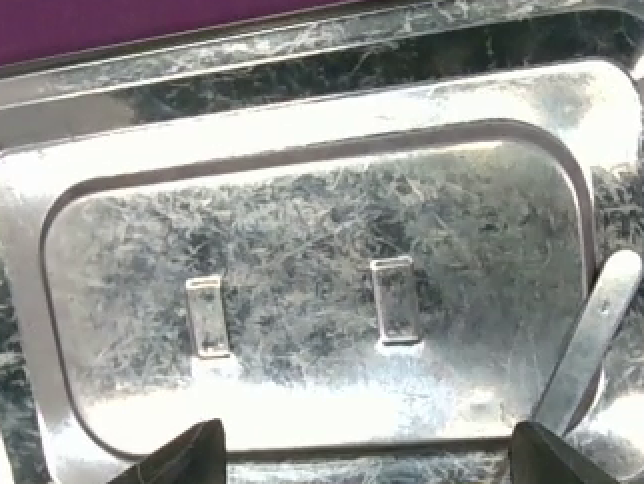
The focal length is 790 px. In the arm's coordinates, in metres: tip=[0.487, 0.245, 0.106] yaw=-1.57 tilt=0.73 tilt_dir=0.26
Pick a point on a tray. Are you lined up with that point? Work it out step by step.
Tray: pixel (321, 229)
Where the gripper would land if lowered straight down: (434, 358)
Offset right in the image ≈ -0.033 m
Offset up in the image ≈ 0.038 m
Image right, in the arm's axes = (cos(yaw), sin(yaw)) = (cos(-1.57), sin(-1.57)) = (0.001, -1.000)
Image up, in the arm's axes = (-sin(yaw), cos(yaw)) = (1.000, 0.001)
Move = offset right · image right + offset up · image up = -0.033 · (0.001, -1.000) + 0.038 · (1.000, 0.001) = (0.038, 0.033) m
Target = tip + move = (0.487, 0.245) + (0.038, 0.033) = (0.525, 0.278) m
Distance to move = √(0.038² + 0.033²) = 0.050 m
Lined up (within 0.02 m)? 0.050 ≥ 0.02, so no
